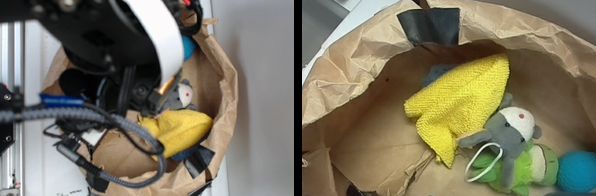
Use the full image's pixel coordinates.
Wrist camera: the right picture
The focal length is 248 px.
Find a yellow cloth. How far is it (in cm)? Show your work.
Pixel: (460, 102)
Edge pixels: (421, 138), (508, 77)
Span in pixels = √((508 − 421)² + (138 − 77)²) = 106 px
True span ≈ 8.7 cm
Distance = focal length × true span / span in pixels = 248 × 8.7 / 106 = 20.4 cm
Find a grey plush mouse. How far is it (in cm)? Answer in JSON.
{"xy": [508, 131], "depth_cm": 19.1}
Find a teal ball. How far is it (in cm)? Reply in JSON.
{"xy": [580, 171], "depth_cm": 20.4}
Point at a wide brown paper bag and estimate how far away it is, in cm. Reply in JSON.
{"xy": [588, 75], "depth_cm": 16.2}
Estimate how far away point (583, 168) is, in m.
0.204
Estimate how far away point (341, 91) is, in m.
0.152
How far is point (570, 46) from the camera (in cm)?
16.1
